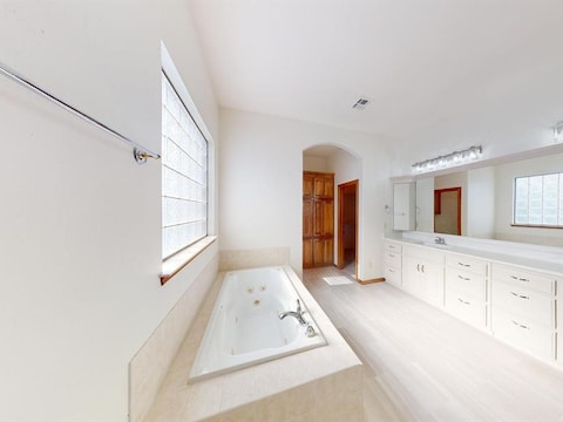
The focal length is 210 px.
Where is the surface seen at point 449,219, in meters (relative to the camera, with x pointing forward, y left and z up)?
(2.60, -2.35, -0.12)

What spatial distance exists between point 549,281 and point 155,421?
106 inches

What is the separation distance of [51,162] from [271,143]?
2475 millimetres

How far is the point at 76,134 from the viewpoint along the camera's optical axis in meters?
0.59

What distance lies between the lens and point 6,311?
0.42m

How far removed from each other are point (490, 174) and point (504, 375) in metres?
1.98

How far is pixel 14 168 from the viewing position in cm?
45

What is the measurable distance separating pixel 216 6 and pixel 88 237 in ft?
5.29

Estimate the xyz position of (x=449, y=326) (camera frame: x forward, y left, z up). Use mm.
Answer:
(2016, -1825, -1225)

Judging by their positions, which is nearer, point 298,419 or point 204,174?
point 298,419

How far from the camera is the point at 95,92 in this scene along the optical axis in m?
0.66

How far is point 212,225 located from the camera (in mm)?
2358

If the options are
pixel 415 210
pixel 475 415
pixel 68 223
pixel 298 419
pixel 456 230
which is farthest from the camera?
pixel 415 210

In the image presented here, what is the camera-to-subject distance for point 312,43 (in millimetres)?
1602

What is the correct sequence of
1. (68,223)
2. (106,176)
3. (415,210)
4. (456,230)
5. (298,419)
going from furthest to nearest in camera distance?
(415,210), (456,230), (298,419), (106,176), (68,223)

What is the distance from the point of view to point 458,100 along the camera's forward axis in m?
2.15

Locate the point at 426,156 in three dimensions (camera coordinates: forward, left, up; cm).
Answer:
(282, -218, 81)

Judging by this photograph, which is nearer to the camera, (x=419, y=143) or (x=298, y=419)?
(x=298, y=419)

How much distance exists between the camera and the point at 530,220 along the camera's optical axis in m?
1.82

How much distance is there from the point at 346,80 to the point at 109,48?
194cm

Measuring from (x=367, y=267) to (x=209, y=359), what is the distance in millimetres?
2750

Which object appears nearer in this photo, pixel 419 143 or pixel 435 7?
pixel 435 7

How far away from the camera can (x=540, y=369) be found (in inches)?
55.8
